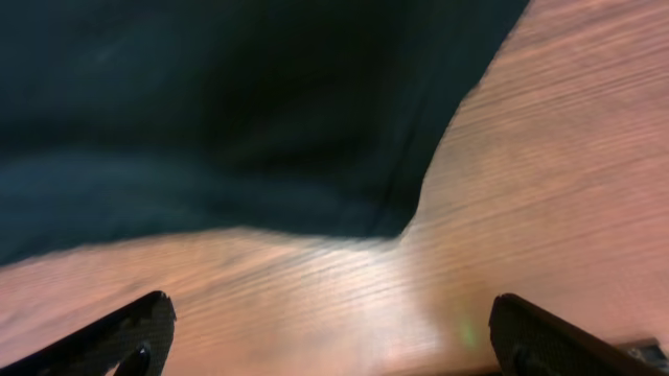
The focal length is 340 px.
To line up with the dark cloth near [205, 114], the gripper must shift left.
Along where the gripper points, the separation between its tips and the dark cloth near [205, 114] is 0.10 m.
